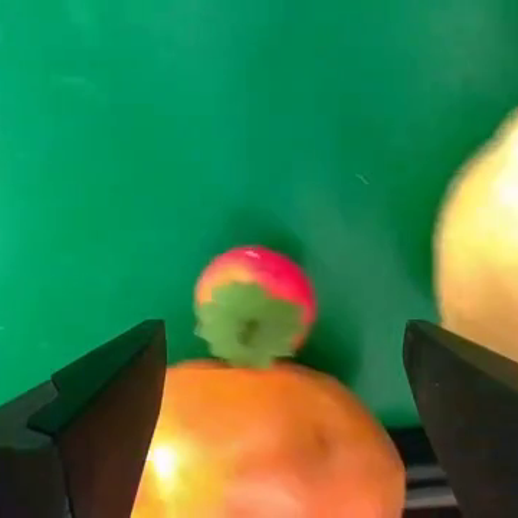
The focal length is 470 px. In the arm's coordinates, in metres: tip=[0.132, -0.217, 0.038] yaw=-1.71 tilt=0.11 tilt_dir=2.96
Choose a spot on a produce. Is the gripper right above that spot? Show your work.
Produce: pixel (253, 288)
Going straight down, the gripper lands at: (288, 313)
Error right in the picture ≈ -0.008 m
Error up in the picture ≈ 0.008 m
Picture right, in the arm's axes = (cos(yaw), sin(yaw)) = (cos(-1.71), sin(-1.71)) = (-0.139, -0.990)
Picture up, in the arm's axes = (-sin(yaw), cos(yaw)) = (0.990, -0.139)
Move = error right * picture right + error up * picture up = -0.008 * (-0.139, -0.990) + 0.008 * (0.990, -0.139) = (0.009, 0.007) m
Target = tip + move = (0.132, -0.217) + (0.009, 0.007) = (0.141, -0.210) m
Distance to move = sqrt(0.009^2 + 0.007^2) = 0.011 m
Lined up (within 0.02 m)? 0.011 < 0.02, so yes
